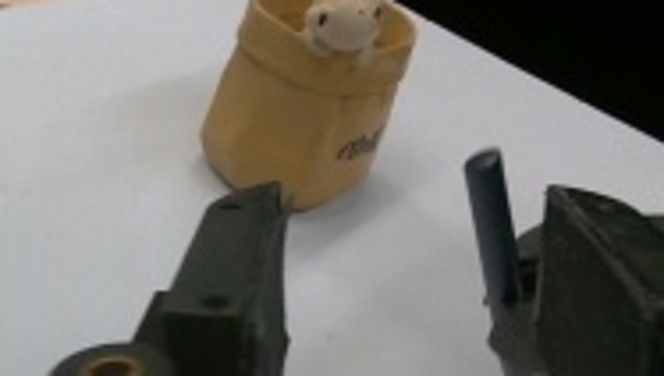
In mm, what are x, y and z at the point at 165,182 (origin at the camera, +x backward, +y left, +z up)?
(-332, 71, 2)

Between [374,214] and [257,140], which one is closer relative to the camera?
[257,140]

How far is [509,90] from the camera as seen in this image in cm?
49.9

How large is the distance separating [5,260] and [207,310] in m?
0.221

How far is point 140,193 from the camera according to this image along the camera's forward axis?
0.322m

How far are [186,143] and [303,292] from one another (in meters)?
0.103

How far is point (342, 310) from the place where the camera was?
0.974 ft

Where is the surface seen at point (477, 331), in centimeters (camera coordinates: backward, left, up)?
(-30.7, -5.9, -5.8)

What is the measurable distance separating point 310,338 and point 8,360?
4.04 inches

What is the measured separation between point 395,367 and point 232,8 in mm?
293

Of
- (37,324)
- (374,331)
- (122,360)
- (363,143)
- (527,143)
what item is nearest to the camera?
(122,360)

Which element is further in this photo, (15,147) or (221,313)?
(15,147)

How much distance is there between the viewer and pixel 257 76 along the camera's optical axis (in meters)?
0.312

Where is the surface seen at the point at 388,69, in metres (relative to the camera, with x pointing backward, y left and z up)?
(-0.321, -0.023, 0.048)

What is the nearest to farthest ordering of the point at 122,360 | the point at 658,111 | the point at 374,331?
1. the point at 122,360
2. the point at 374,331
3. the point at 658,111

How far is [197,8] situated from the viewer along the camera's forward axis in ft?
1.583

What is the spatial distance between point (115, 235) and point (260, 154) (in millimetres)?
67

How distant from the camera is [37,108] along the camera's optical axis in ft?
1.158

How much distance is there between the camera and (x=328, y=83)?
0.305m

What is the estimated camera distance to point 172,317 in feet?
0.252

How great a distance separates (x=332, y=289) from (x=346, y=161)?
0.193 feet

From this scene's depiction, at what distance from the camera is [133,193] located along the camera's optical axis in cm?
32.1

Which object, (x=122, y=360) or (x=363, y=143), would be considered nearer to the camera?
(x=122, y=360)
